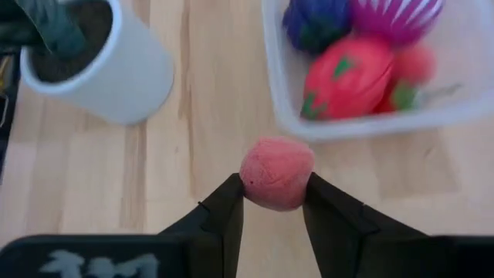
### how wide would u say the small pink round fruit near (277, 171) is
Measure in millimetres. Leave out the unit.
27

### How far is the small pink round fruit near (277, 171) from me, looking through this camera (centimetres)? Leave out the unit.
9.2

